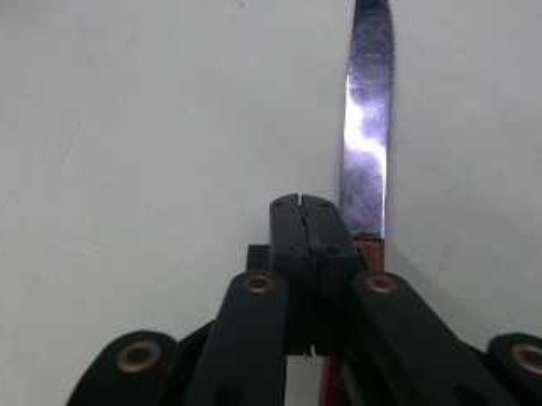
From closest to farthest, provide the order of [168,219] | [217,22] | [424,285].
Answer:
[424,285] → [168,219] → [217,22]

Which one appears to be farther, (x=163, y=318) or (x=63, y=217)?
(x=63, y=217)

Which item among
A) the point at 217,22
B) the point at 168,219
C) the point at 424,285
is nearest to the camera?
the point at 424,285

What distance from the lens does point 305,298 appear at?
7.4 cm

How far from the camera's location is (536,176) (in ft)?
0.33

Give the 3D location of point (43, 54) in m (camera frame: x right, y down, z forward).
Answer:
(-0.108, -0.070, 0.172)

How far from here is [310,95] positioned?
12.9 centimetres

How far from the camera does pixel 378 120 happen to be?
0.12m

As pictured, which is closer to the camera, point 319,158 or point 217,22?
point 319,158

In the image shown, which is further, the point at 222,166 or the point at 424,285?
the point at 222,166

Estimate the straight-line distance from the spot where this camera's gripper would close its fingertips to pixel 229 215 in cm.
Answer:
2.5

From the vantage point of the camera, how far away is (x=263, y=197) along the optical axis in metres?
0.12

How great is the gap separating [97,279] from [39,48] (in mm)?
121

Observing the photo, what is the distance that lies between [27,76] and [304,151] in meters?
0.14

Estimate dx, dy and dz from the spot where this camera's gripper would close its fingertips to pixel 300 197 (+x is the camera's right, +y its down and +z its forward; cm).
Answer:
(0.1, -0.8, 0.6)

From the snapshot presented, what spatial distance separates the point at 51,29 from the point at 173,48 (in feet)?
0.24

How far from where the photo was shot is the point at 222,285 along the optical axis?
117 mm

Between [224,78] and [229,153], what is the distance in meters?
0.03

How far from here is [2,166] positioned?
156mm

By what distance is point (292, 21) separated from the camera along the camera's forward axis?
141 millimetres

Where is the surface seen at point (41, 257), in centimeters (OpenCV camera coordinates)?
(-8.7, 2.1, 13.8)

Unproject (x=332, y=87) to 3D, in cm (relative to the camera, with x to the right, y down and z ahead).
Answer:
(2.2, -4.0, 12.8)

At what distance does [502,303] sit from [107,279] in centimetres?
12.2

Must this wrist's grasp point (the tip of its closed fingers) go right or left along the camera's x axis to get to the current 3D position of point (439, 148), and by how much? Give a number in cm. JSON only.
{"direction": "right", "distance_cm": 4.3}

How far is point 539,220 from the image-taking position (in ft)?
0.32

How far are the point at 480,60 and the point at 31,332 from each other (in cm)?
17.7

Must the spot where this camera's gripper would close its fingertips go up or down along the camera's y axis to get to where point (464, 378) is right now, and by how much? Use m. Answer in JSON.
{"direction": "down", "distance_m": 0.017}
